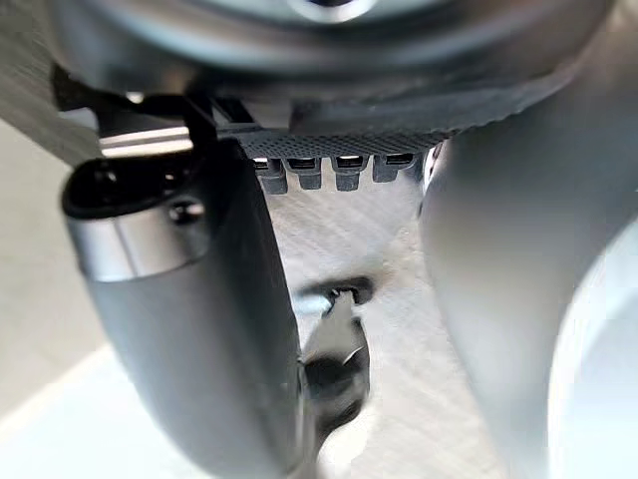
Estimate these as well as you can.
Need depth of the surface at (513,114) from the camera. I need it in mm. 82 millimeters
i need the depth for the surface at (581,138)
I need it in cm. 7.0 centimeters
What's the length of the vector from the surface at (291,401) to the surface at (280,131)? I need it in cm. 6.9 centimeters
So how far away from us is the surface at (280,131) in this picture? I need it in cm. 8.1 centimeters
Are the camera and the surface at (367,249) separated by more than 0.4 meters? yes
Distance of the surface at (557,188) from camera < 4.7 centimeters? no
